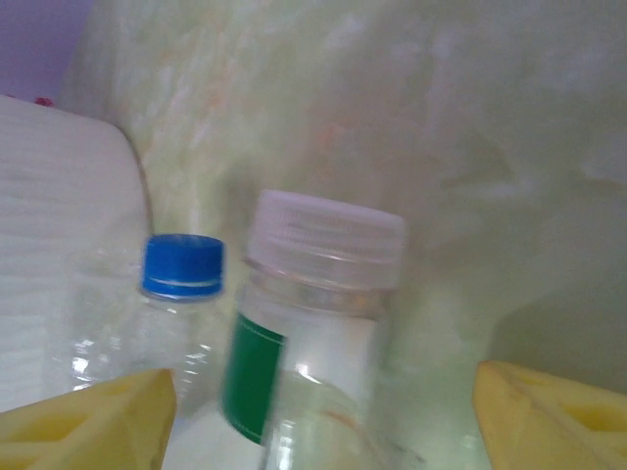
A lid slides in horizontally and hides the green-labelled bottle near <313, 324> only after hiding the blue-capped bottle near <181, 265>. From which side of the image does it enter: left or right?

left

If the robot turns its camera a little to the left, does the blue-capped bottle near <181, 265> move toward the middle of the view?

yes

